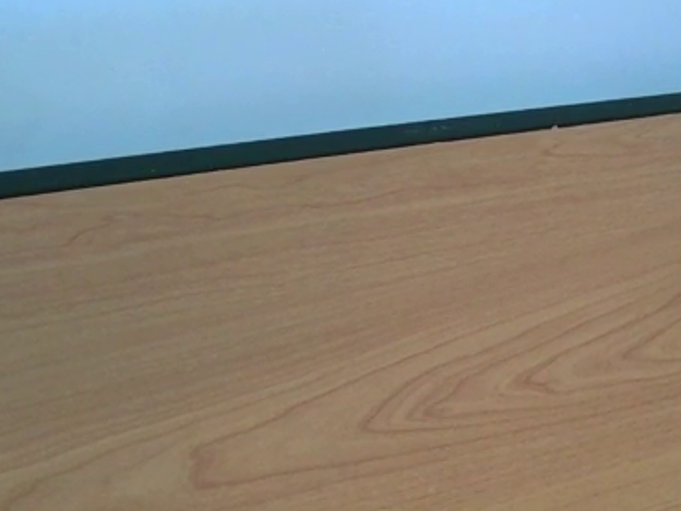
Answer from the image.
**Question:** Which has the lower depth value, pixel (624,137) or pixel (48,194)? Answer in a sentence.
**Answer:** In this photo, of pixel (624,137) and pixel (48,194), the one closer to the camera is pixel (48,194).

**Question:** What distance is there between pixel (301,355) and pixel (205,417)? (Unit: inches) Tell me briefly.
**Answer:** Pixel (301,355) and pixel (205,417) are 2.5 in apart.

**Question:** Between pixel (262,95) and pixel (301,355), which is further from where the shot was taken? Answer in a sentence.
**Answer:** Of pixel (301,355) and pixel (262,95), the one sitting further away is pixel (262,95).

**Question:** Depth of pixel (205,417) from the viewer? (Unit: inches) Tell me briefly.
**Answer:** The distance between the lens and pixel (205,417) is 14.9 in.

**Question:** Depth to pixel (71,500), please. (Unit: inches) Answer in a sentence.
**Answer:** Seen from the camera, pixel (71,500) lies at a depth of 13.7 in.

